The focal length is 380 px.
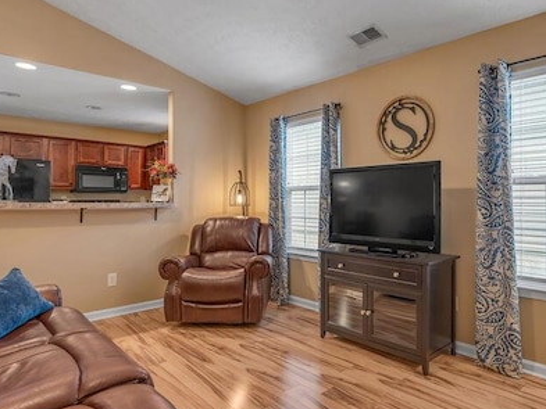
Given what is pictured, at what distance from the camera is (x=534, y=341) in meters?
2.53

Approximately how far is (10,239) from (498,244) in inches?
166

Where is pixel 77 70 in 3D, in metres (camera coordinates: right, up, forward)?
(-1.85, 1.27, 3.85)

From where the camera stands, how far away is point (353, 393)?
2.37 metres

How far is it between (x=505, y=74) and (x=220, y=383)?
298 cm

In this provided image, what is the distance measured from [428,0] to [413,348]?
2.52 metres

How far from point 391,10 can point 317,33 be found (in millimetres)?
694

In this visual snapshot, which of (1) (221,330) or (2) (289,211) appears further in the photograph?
(2) (289,211)

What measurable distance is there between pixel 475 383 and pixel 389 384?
600 mm

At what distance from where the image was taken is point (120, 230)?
14.2 feet

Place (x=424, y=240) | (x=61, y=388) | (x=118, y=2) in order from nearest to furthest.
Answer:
1. (x=61, y=388)
2. (x=424, y=240)
3. (x=118, y=2)

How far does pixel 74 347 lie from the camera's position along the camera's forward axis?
1.91 meters

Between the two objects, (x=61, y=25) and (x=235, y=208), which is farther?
(x=235, y=208)

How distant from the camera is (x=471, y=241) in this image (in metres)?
2.92

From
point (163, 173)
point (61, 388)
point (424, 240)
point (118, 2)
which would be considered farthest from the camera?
point (163, 173)

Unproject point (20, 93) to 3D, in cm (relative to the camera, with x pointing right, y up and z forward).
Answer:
(-282, 123, 458)

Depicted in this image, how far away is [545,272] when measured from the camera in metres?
2.56

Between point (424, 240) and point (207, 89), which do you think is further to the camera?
point (207, 89)

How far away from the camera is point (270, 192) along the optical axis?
15.4 ft

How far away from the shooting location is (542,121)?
261cm

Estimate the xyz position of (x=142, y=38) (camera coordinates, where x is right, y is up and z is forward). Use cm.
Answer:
(-128, 165, 399)

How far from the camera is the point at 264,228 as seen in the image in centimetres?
437

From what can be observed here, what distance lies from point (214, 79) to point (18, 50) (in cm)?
188
